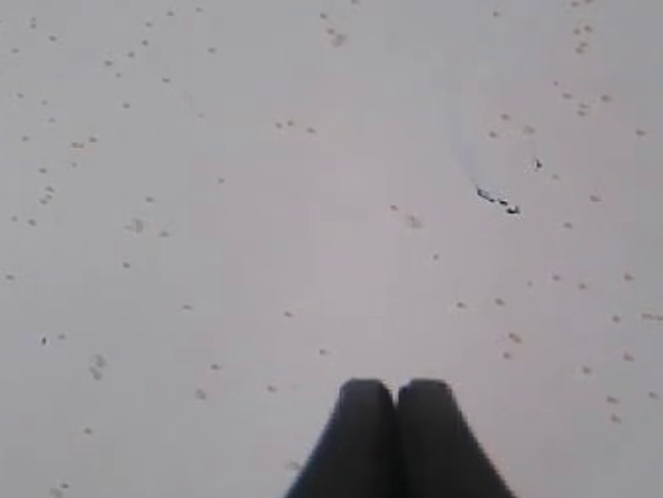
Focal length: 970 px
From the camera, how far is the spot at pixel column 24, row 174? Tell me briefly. Maybe 354 millimetres.
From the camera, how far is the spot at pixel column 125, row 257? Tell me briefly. Maybe 337 millimetres.
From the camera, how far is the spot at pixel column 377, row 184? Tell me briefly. Maybe 305 millimetres.
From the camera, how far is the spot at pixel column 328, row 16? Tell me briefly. Maybe 314 millimetres.
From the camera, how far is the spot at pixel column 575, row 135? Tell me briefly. Maybe 284 millimetres.
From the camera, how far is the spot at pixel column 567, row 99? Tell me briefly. Maybe 285 millimetres.
